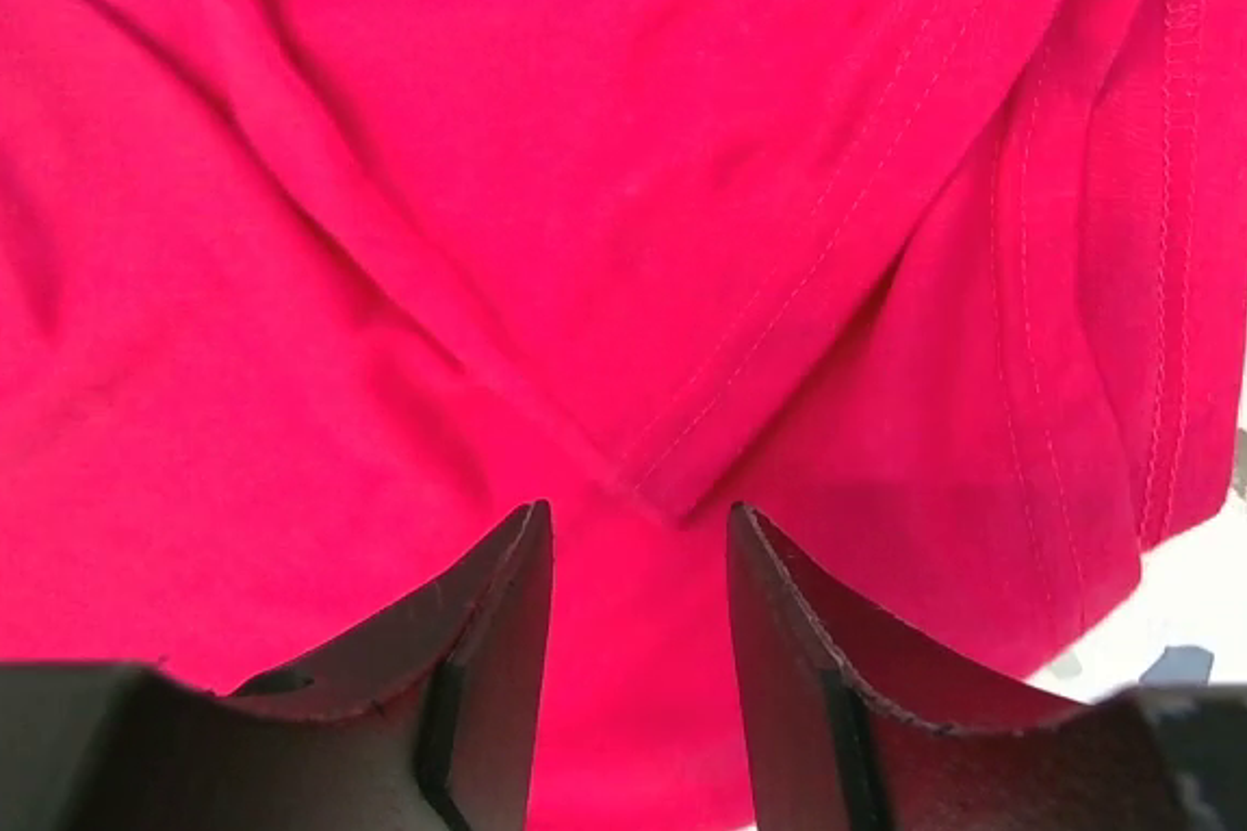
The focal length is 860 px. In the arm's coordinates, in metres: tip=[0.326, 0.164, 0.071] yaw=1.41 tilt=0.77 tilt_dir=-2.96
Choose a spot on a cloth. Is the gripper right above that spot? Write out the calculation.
Cloth: pixel (374, 220)
Going straight down, the gripper lands at: (708, 465)
Offset right in the picture ≈ -0.085 m
Offset up in the picture ≈ 0.057 m
Picture right, in the arm's axes = (cos(yaw), sin(yaw)) = (cos(1.41), sin(1.41)) = (0.160, 0.987)
Picture up, in the arm's axes = (-sin(yaw), cos(yaw)) = (-0.987, 0.160)
Move = offset right · picture right + offset up · picture up = -0.085 · (0.160, 0.987) + 0.057 · (-0.987, 0.160) = (-0.070, -0.075) m
New position = tip + move = (0.326, 0.164) + (-0.070, -0.075) = (0.256, 0.089) m
Distance to move = √((-0.070)² + (-0.075)²) = 0.103 m
Lined up (within 0.02 m)? 0.103 ≥ 0.02, so no
